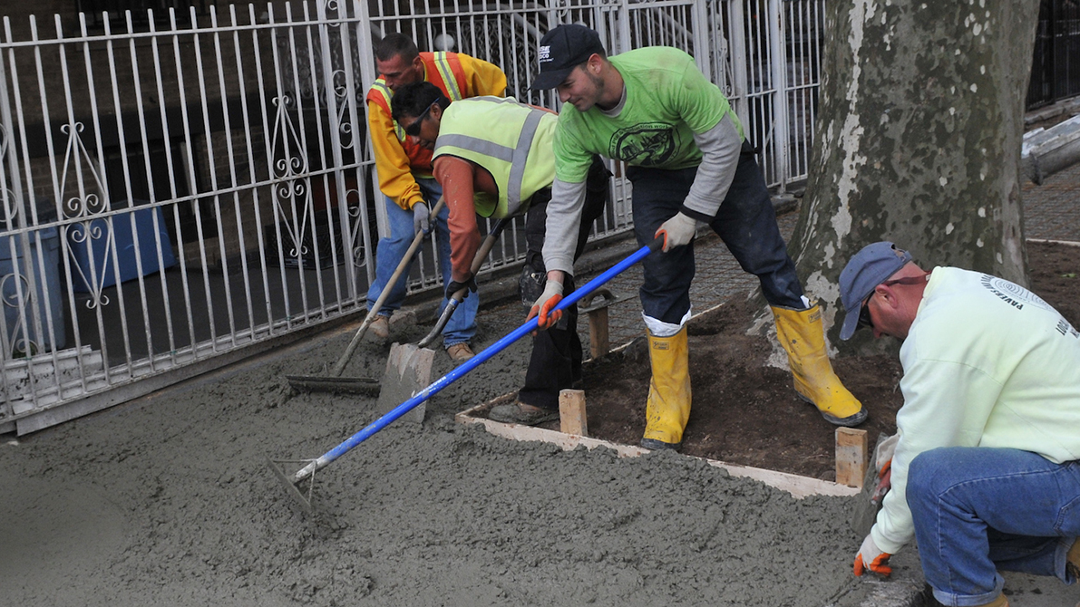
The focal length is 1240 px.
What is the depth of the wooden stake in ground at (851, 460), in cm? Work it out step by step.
Edges: (851, 428), (851, 487)
Physical size ≈ 19.1 cm
Apparent size = 487 − 428 = 59 px
Distance = focal length × physical size / apparent size = 1240 × 19.1 / 59 = 401.4 cm
